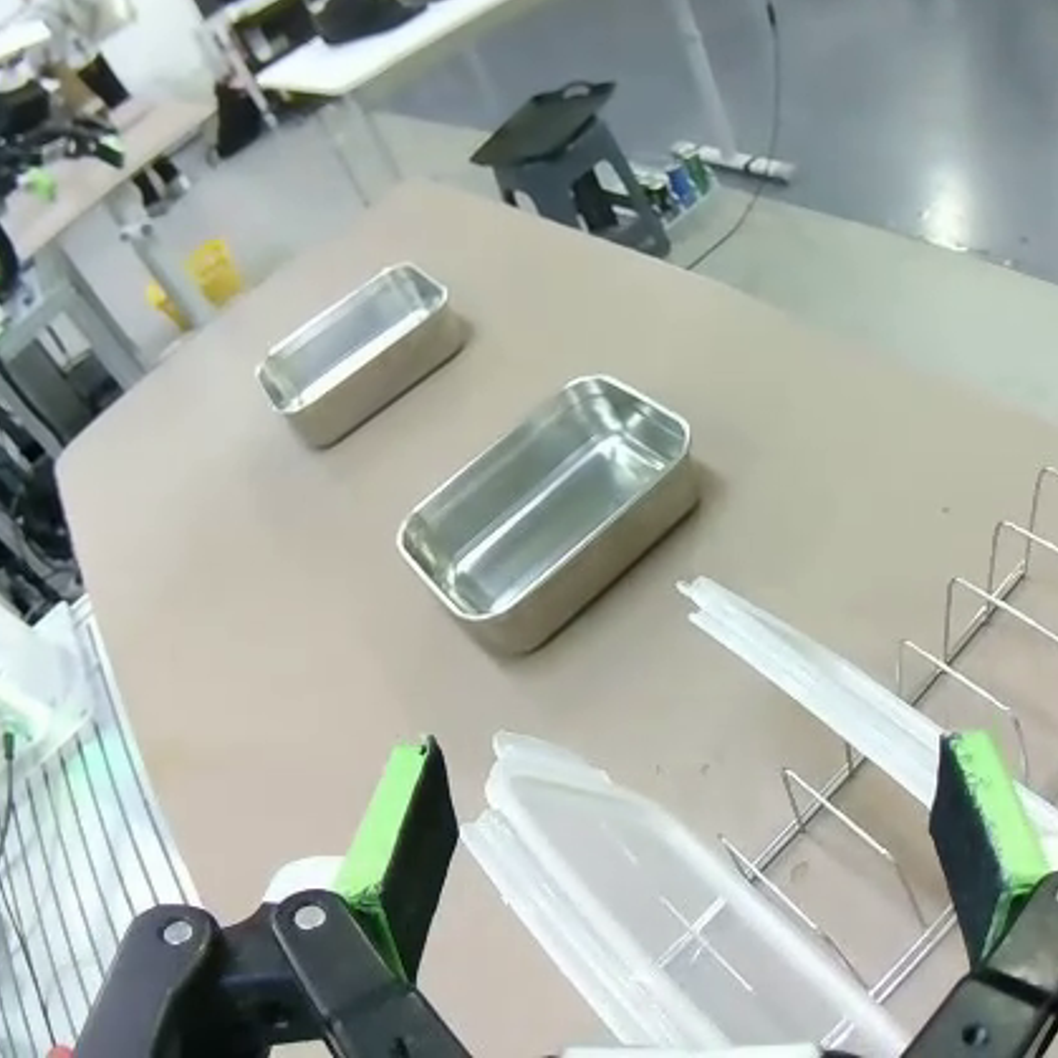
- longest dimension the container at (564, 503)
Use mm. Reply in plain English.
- Best guess, 190mm.
